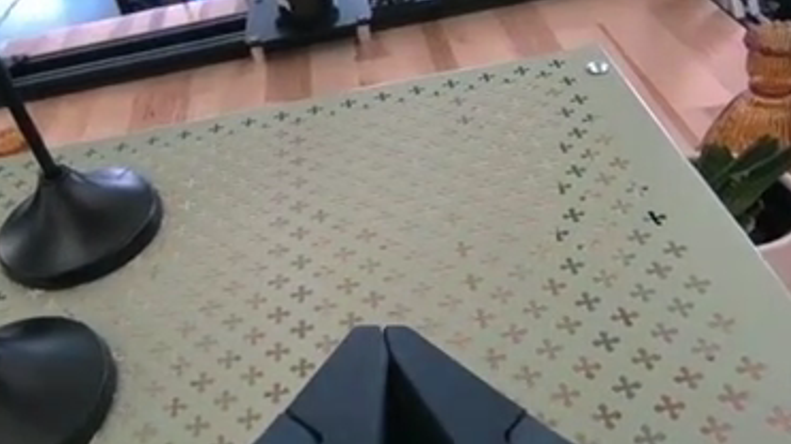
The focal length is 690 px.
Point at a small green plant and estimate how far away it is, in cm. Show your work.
Pixel: (740, 178)
Edge pixels: (711, 145), (771, 186)
Size in pixels = √((771 − 711)² + (186 − 145)²) = 73 px
Actual size ≈ 3.3 cm
Depth = focal length × actual size ÷ size in pixels = 690 × 3.3 ÷ 73 = 31.2 cm
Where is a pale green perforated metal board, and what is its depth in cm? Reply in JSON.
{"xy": [476, 205], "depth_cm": 25.8}
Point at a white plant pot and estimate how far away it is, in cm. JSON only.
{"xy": [789, 257], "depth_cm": 31.4}
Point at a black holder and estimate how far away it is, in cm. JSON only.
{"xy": [73, 233], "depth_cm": 27.2}
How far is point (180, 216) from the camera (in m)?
0.29
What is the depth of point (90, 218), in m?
0.28
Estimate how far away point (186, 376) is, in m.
0.22
